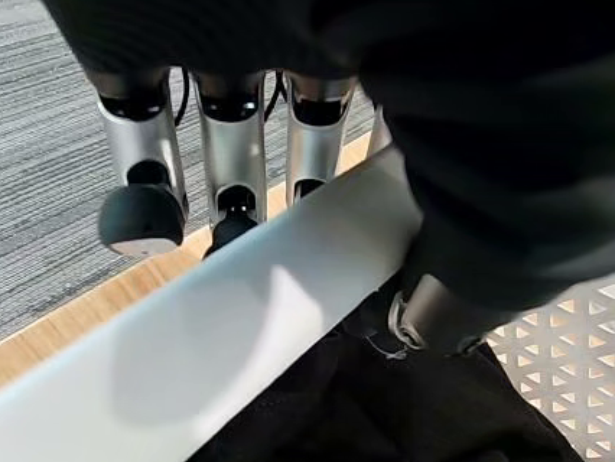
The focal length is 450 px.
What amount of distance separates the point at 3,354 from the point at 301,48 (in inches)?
6.64

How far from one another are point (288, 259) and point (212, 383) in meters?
0.032

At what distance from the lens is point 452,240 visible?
0.079 metres

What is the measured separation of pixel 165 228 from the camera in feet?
0.375

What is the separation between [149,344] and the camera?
8.4 centimetres

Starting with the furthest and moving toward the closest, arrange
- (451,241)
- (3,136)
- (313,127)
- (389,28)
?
1. (3,136)
2. (313,127)
3. (451,241)
4. (389,28)

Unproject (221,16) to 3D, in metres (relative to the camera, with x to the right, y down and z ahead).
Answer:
(-0.012, -0.030, 0.069)

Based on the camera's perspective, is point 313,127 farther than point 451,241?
Yes

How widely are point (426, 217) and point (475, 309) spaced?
26 mm

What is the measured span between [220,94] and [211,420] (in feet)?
0.284

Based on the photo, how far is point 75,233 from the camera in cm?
64.6

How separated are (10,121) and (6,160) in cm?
6.7

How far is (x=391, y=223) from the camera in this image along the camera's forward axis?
0.366 feet

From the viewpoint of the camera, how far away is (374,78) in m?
0.064

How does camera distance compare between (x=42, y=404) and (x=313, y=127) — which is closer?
(x=42, y=404)

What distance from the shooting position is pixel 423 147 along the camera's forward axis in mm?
68

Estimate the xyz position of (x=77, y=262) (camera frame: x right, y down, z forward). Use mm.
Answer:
(-325, 45, 627)

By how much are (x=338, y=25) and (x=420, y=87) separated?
13 mm

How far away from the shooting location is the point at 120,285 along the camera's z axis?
0.648 feet

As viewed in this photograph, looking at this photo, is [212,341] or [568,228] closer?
[568,228]

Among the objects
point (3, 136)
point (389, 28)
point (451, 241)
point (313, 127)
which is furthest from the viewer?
point (3, 136)

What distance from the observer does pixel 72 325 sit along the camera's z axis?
17.9 cm

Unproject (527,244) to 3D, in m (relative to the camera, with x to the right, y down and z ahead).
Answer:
(0.033, 0.002, 0.070)
